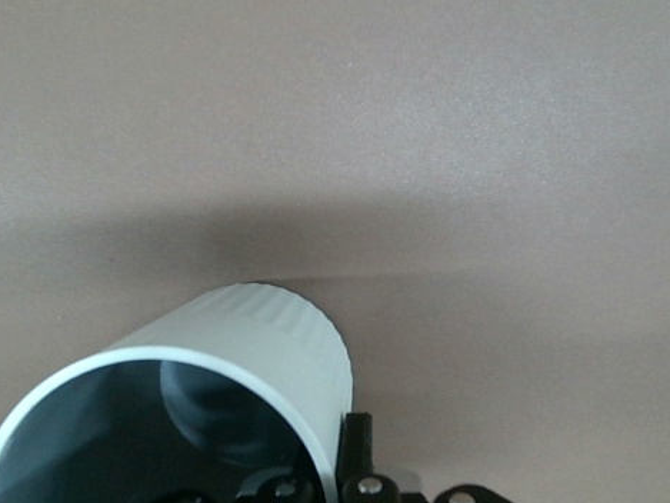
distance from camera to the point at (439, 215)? It's roughly 0.206 m from the lens.
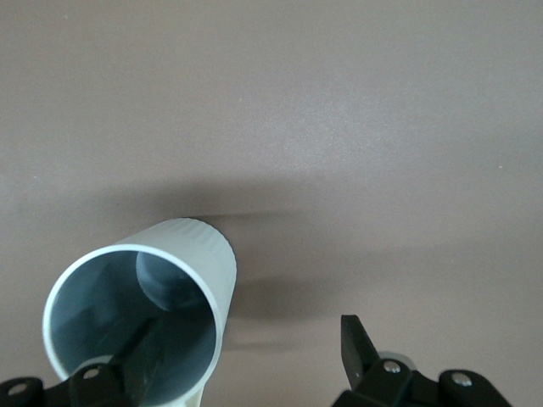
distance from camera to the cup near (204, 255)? It's roughly 0.180 m from the lens.
